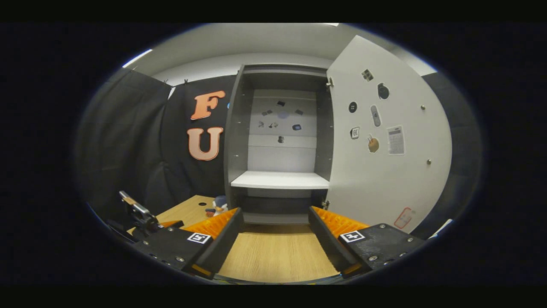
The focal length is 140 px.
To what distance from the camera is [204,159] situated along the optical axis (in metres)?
0.860

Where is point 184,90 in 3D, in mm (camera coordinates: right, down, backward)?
(-744, -633, -807)

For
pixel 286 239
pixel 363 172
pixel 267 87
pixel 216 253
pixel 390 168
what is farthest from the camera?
pixel 267 87

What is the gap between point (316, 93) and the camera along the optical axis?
2.249 feet

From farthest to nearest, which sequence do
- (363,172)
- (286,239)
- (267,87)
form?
(267,87)
(286,239)
(363,172)

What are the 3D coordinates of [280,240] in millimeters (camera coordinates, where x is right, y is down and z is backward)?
(26, 381, -456)

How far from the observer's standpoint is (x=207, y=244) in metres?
0.065

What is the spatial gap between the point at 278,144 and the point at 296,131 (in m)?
0.125

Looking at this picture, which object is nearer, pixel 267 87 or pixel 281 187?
pixel 281 187

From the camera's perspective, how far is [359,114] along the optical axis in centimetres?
26.7

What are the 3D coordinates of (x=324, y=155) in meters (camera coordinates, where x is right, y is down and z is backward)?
(0.217, -0.012, -0.556)

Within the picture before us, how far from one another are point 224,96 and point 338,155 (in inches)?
34.33

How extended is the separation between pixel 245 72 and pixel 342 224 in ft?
2.100

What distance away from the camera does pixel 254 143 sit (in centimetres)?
71.4

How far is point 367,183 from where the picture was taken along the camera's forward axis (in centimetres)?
23.8

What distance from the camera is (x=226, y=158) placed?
422 mm

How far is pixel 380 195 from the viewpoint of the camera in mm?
189

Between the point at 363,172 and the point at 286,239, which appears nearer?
the point at 363,172

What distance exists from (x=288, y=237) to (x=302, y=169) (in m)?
0.405

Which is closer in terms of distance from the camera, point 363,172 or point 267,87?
point 363,172

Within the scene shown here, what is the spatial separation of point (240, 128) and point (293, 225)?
552 millimetres

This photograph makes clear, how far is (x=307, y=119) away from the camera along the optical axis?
0.718 m

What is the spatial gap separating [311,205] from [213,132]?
80.4 cm
